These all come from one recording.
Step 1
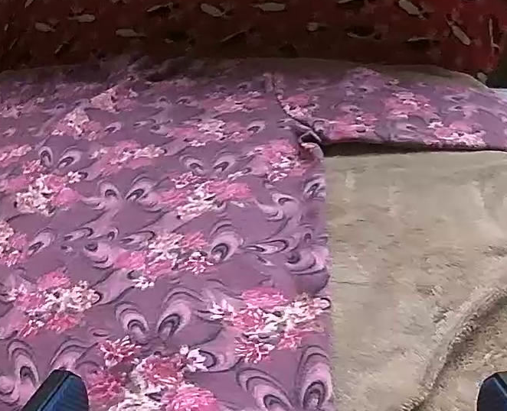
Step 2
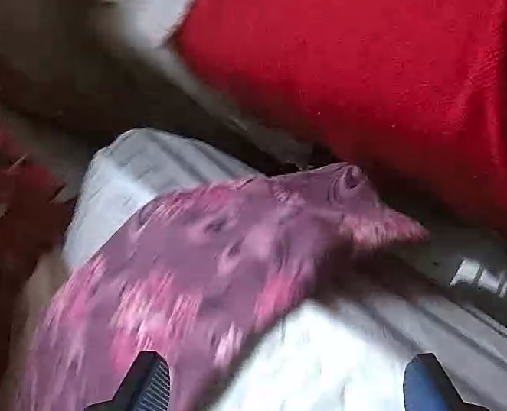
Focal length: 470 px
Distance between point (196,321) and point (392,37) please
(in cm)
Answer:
14
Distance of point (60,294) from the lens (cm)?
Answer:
26
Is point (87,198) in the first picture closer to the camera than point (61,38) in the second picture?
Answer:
Yes
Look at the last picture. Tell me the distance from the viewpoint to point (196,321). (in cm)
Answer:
19
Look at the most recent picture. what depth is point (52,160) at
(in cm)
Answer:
39
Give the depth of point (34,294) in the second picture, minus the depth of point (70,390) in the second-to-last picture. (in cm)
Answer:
20
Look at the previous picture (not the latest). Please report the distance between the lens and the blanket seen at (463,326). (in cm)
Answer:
25
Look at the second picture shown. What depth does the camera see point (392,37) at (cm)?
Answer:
19
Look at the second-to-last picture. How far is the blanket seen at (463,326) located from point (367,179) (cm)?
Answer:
16
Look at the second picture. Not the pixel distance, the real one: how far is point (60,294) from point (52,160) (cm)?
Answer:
17
